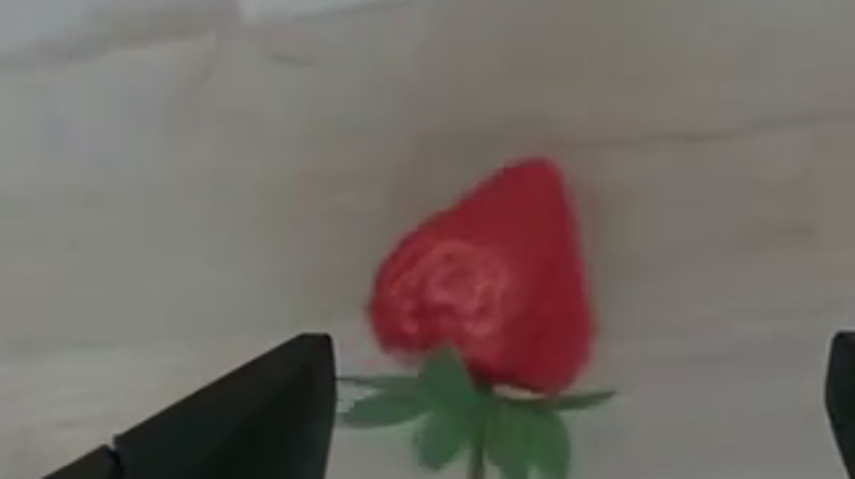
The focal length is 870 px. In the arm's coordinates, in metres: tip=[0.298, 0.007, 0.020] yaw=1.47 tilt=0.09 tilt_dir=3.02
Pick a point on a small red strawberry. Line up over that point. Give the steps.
Small red strawberry: pixel (483, 275)
Where the gripper would land: (583, 343)
Error right in the image ≈ -0.013 m
Error up in the image ≈ 0.012 m
Image right, in the arm's axes = (cos(yaw), sin(yaw)) = (cos(1.47), sin(1.47)) = (0.101, 0.995)
Image up, in the arm's axes = (-sin(yaw), cos(yaw)) = (-0.995, 0.101)
Move = error right × image right + error up × image up = -0.013 × (0.101, 0.995) + 0.012 × (-0.995, 0.101) = (-0.013, -0.012) m
Goal = tip + move = (0.298, 0.007) + (-0.013, -0.012) = (0.285, -0.005) m
Length of the move = √((-0.013)² + (-0.012)²) = 0.018 m
Lined up before moving (within 0.02 m)? 0.018 < 0.02, so yes
